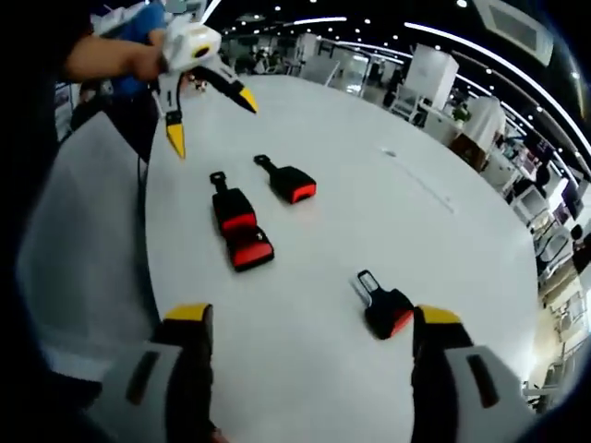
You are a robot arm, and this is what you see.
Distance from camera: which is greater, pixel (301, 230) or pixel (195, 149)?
Pixel (195, 149) is the more distant one.
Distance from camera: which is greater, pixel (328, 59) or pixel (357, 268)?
Pixel (328, 59) is the more distant one.
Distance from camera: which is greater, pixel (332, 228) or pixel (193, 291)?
Pixel (332, 228) is the more distant one.
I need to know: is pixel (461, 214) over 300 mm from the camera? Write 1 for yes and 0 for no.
1
